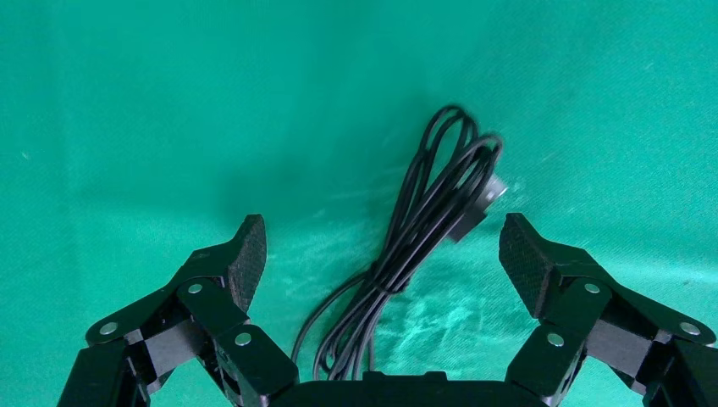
If I'm looking through this camera, how far away is the spot at pixel x=277, y=164? I need it in centimeters. Approximately 15.5cm
Please determine how far apart the USB plug located at x=483, y=203 and the spot at pixel x=656, y=106 are. I need it in centimeters. Answer 'None' if you can't see it. Approximately 8.7cm
Looking at this photo, what's the depth of the spot at pixel x=106, y=391? I need it in centimeters. Approximately 7.0cm
